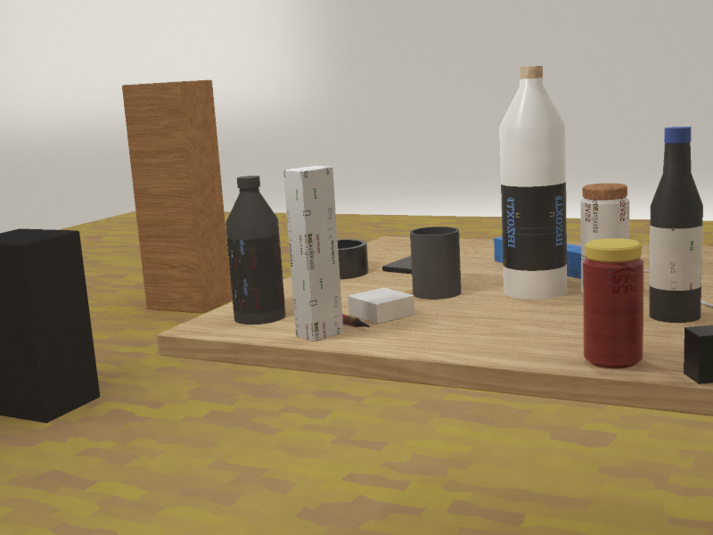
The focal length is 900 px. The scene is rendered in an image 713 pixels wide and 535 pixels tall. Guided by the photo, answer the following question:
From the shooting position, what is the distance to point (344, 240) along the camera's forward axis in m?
1.488

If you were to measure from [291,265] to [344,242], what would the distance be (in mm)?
395

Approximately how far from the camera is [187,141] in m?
3.848

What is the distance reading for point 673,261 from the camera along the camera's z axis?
1.068 m

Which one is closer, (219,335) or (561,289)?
(219,335)

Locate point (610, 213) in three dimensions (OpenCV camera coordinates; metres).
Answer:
(0.331, -0.070, 1.174)

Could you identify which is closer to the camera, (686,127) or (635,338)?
(635,338)

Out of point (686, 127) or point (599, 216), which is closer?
point (686, 127)

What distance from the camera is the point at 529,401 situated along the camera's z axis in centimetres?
272.5

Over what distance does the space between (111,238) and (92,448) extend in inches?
147.71

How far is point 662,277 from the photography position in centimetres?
108.0

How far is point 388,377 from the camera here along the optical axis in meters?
1.029

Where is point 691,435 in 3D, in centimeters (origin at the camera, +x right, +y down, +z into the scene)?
(89.8, 45.1, 241.4)

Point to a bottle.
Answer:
(533,193)

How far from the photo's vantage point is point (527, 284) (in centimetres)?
122.8

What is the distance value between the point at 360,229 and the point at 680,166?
15.920 ft

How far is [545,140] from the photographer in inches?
46.61

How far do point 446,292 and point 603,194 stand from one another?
250 millimetres
